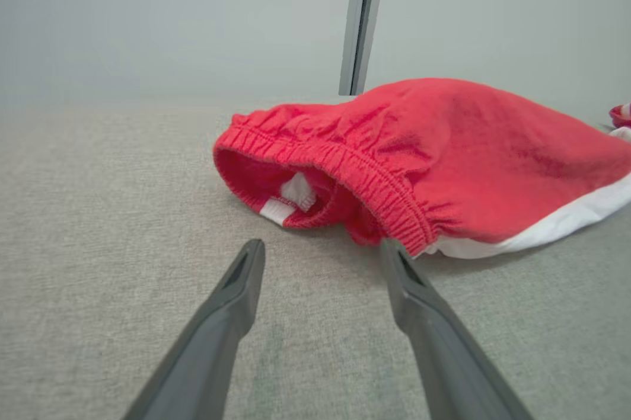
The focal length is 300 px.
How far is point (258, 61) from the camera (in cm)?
57.9
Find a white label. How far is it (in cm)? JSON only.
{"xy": [300, 191], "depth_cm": 18.4}
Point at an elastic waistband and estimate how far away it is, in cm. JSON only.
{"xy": [366, 178], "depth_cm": 12.8}
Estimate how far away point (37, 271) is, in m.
0.149
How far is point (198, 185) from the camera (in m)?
0.208
